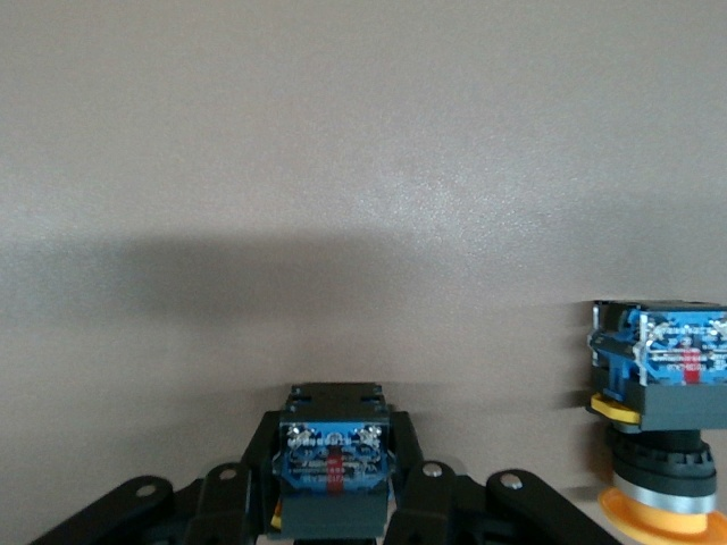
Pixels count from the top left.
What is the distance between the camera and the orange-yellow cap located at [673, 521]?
0.141 meters
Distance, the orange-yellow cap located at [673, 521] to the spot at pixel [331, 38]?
0.196 meters
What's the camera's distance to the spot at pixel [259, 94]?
0.150 meters
